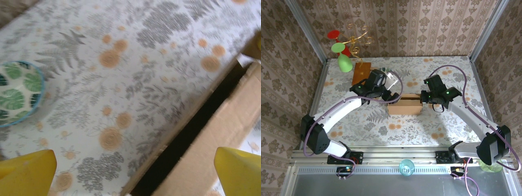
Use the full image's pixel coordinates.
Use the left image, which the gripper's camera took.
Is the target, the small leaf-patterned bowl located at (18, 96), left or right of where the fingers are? My answer: left.
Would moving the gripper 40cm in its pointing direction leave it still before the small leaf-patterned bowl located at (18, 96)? no
